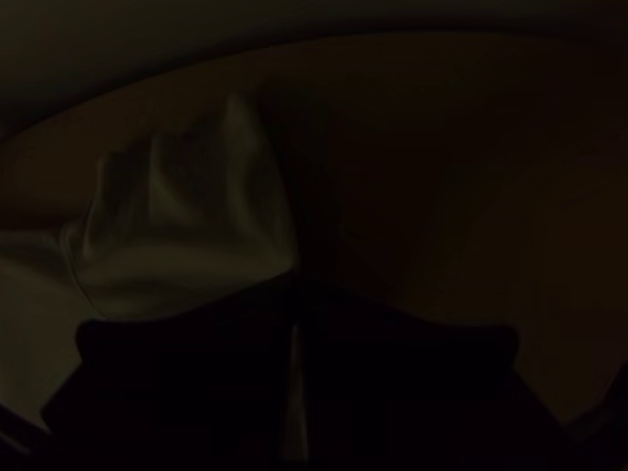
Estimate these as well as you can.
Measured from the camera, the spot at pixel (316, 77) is 0.19 meters away.
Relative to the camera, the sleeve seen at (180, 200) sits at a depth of 0.16 meters.
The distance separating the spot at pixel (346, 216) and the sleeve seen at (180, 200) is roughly 0.09 meters.
